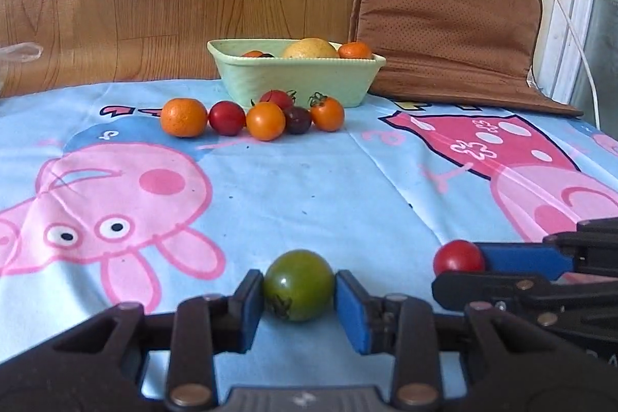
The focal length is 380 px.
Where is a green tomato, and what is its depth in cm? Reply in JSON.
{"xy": [298, 284], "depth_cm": 14.1}
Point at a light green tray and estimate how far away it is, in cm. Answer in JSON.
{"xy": [247, 77], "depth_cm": 34.0}
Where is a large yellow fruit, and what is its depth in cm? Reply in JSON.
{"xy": [313, 47], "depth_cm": 36.5}
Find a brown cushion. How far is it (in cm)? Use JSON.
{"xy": [453, 21], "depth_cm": 54.0}
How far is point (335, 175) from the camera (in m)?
0.262
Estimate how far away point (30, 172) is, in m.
0.234
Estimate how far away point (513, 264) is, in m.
0.167
